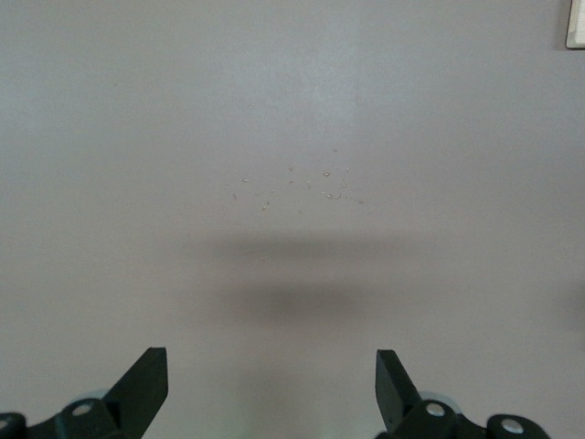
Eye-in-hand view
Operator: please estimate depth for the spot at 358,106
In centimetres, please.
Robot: ~45.5 cm
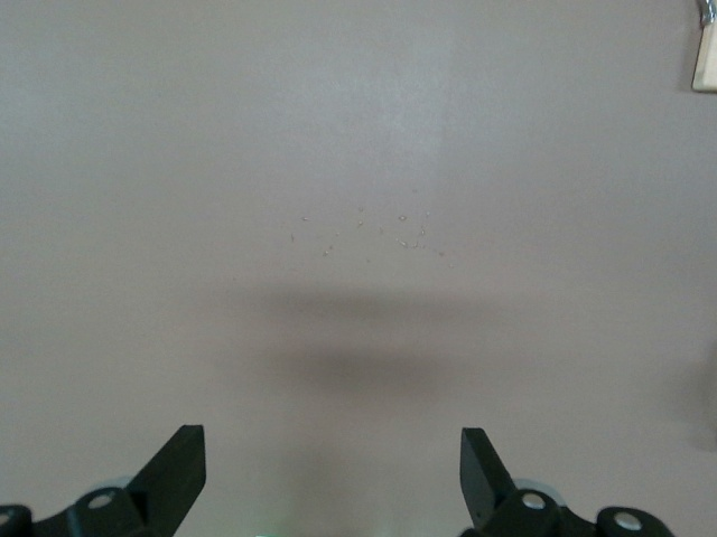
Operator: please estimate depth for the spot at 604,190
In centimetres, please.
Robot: ~47.4 cm
